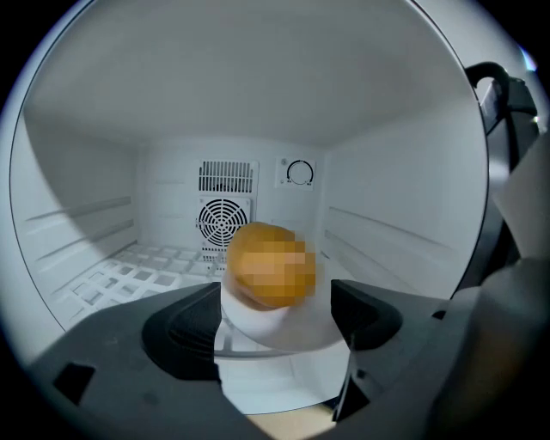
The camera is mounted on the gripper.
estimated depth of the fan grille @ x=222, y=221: 189 millimetres
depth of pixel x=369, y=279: 109 millimetres
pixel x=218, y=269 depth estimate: 153 millimetres
